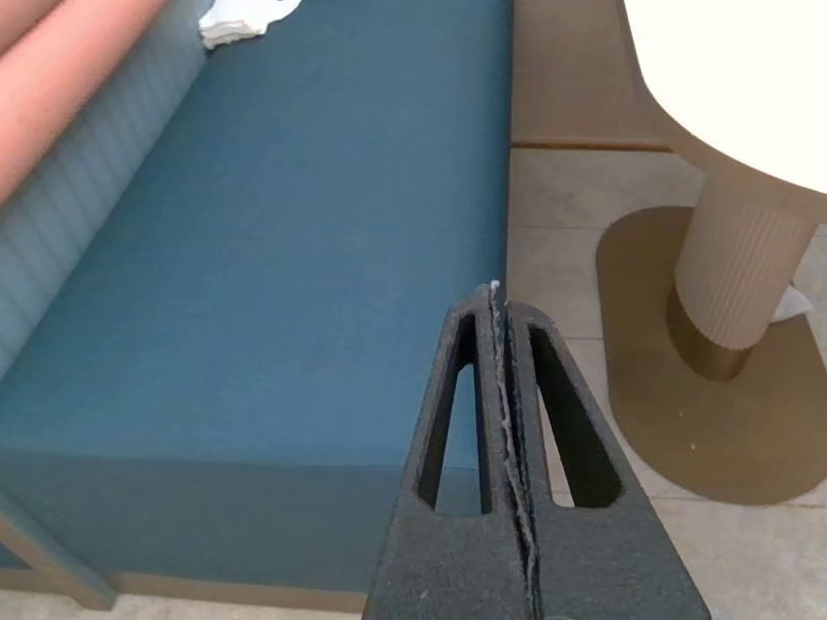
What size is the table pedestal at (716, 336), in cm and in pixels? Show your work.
Actual size ≈ 48.2 cm
Endpoints: (699, 205), (738, 502)
Size in the image = √((738 − 699)² + (502 − 205)²) = 300 px
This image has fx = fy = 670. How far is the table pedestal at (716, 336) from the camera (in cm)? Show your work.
Depth = focal length × actual size / size in the image = 670 × 48.2 / 300 = 107.6 cm
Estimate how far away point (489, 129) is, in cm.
94.1
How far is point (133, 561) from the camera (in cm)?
85.3
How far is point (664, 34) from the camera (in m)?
0.51
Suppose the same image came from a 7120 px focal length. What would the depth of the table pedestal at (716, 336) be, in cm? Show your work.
Depth = focal length × actual size / size in the image = 7120 × 48.2 / 300 = 1143.9 cm
